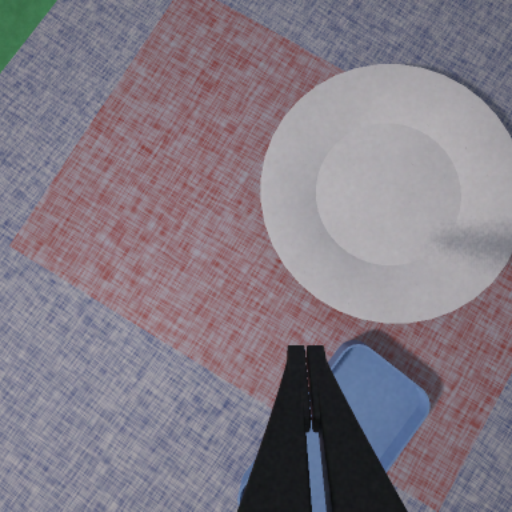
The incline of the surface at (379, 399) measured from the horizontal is 0 degrees.
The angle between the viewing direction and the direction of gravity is 7 degrees.
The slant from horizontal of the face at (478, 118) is 9 degrees.
